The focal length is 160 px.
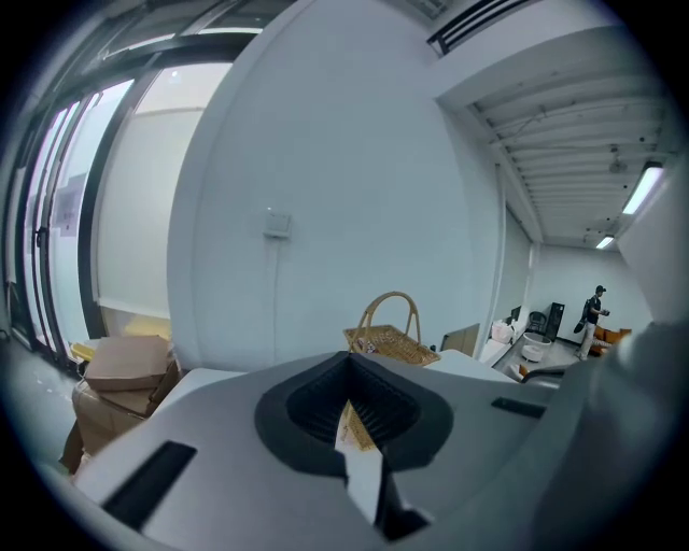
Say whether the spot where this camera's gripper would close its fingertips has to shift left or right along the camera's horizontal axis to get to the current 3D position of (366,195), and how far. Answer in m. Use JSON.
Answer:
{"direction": "right", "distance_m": 0.072}

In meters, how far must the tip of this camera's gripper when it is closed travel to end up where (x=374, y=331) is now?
0.360

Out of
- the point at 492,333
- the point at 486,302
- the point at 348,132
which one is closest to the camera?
the point at 348,132

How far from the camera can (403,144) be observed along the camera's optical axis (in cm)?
67.5

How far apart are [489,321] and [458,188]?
1376 millimetres

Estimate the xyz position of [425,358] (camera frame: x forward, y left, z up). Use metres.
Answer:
(0.305, -0.169, -0.185)

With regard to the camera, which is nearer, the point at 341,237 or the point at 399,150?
the point at 341,237

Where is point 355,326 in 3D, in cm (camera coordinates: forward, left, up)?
(67.5, -3.7, -23.0)

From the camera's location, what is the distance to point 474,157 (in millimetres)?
990

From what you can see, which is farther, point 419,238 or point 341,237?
point 419,238

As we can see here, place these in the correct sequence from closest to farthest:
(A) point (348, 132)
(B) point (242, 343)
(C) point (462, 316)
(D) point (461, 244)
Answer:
1. (B) point (242, 343)
2. (A) point (348, 132)
3. (D) point (461, 244)
4. (C) point (462, 316)

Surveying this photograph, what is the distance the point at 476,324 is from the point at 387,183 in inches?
56.11

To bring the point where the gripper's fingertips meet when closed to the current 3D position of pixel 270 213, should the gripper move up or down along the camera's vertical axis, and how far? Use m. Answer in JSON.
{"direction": "up", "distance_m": 0.251}

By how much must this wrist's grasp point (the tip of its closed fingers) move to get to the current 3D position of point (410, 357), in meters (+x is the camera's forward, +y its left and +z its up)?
(0.209, -0.131, -0.133)

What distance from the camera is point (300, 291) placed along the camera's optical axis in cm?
57.5

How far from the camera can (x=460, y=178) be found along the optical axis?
35.49 inches

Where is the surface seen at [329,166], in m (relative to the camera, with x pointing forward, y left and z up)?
(0.552, 0.065, 0.407)

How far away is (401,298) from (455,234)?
590 millimetres

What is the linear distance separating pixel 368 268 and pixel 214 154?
720 millimetres

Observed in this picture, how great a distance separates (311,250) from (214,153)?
1.617ft

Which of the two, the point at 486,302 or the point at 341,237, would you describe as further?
the point at 486,302

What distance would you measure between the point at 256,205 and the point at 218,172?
18.1 centimetres

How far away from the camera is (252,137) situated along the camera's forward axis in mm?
422

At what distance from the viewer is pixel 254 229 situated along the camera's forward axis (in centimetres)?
48.6

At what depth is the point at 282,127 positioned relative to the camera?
1.492 ft

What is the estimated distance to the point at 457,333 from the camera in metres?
1.050

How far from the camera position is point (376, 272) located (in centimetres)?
69.0
